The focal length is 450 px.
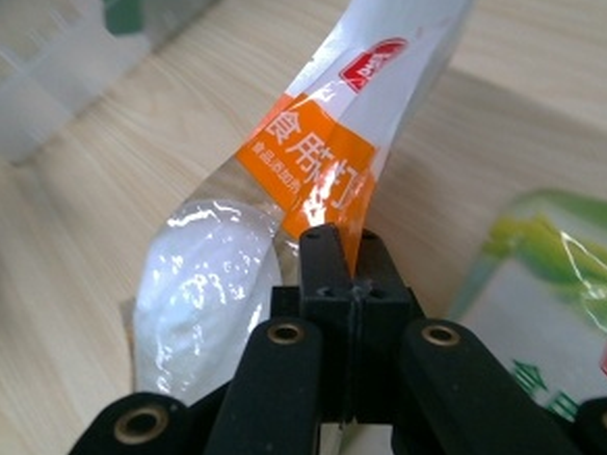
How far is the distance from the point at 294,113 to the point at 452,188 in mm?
87

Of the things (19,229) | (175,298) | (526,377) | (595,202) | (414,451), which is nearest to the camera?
(414,451)

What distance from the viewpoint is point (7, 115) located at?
0.283 m

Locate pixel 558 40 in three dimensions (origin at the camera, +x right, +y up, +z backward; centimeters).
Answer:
(12.8, 9.4, -23.0)

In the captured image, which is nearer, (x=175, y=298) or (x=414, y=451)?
(x=414, y=451)

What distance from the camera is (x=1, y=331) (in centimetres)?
24.1

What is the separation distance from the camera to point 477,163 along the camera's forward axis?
20.8 cm

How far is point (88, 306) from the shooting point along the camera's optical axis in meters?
0.232

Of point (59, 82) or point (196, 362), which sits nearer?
point (196, 362)

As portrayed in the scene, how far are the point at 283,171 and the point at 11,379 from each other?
18.3 cm

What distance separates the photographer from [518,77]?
0.740 feet

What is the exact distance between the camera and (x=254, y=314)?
13.8cm

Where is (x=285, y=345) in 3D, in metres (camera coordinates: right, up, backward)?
(-0.003, -0.018, -0.068)

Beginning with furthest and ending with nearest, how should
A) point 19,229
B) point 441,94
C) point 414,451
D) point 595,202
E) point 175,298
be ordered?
point 19,229 > point 441,94 > point 595,202 > point 175,298 > point 414,451

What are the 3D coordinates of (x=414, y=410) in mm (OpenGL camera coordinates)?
(16, -27, -68)

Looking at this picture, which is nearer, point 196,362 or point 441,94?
point 196,362

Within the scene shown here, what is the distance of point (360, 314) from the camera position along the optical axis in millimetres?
76

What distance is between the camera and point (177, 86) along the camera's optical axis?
307mm

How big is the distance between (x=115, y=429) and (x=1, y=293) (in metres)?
0.254

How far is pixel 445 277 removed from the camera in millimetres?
185

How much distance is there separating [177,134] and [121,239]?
0.077 metres

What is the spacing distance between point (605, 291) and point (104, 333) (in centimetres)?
20.9

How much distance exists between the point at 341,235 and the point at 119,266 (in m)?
0.171
